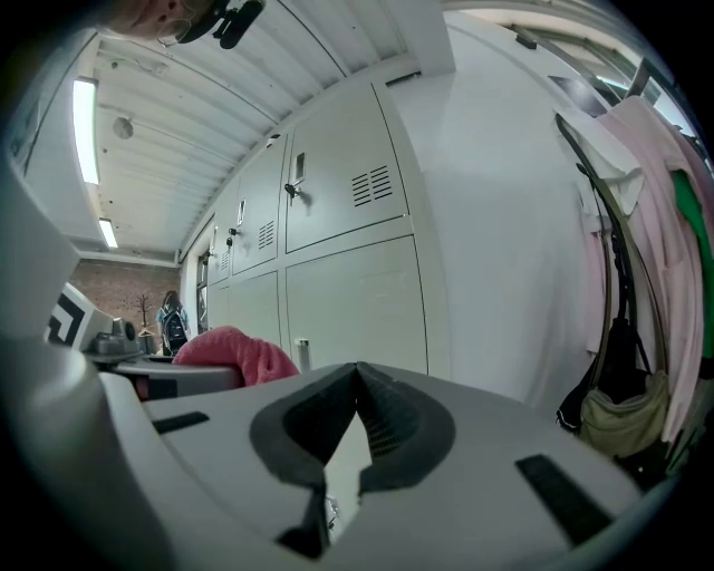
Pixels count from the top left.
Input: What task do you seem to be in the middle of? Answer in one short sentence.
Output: The task isn't clear, as the gripper isn't clearly holding anything in front of the lockers.
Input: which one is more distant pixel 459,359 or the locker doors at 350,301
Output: the locker doors at 350,301
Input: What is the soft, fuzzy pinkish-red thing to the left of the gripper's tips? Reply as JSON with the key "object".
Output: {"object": "cloth"}
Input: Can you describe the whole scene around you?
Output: You are in a room with a white ribbed ceiling, strip lights and a row of pale metal lockers with keys in some of their locks. Clothes and bags hang against the white wall on the right, and a pinkish-red cloth lies to the left. Someone wearing a backpack is in the background near a brick wall.
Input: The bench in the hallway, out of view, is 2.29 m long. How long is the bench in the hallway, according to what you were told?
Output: 2.29 m
